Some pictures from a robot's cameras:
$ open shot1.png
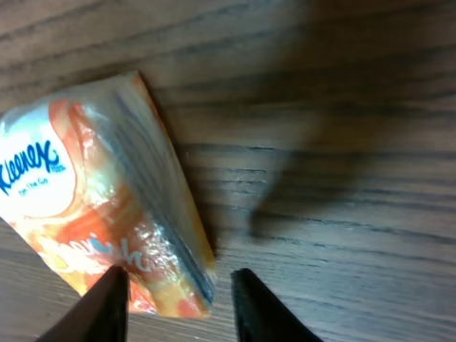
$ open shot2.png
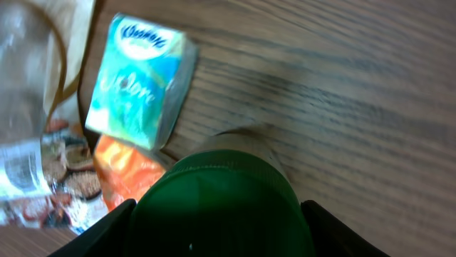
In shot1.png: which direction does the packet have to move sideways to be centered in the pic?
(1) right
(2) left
(1) right
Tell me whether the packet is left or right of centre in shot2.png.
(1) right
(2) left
(2) left
